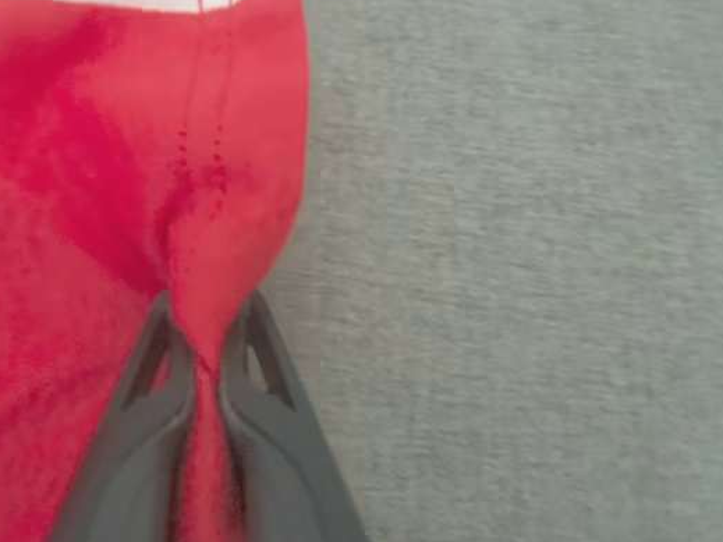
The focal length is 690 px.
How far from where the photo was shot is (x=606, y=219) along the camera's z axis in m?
0.152

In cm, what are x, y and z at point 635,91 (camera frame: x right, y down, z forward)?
(5.9, -4.0, 16.3)

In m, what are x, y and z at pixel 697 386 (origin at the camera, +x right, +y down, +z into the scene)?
(0.065, 0.023, 0.146)

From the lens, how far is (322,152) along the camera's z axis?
142mm

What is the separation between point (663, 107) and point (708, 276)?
0.039m

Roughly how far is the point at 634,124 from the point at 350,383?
8.6 cm

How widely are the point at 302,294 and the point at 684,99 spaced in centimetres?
9.8

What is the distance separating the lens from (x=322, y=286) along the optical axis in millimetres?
134

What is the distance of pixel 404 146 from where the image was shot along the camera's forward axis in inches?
5.78

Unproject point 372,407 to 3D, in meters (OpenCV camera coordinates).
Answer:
(0.002, 0.026, 0.130)

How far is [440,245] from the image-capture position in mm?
142

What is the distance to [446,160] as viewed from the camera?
148 millimetres

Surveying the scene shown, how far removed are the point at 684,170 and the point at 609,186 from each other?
0.018 m

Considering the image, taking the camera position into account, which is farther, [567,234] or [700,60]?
[700,60]

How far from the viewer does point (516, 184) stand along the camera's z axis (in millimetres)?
150

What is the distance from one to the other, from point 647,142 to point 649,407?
0.057m

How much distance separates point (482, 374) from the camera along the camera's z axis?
13.7cm

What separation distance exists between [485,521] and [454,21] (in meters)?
0.106

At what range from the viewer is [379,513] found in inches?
4.93
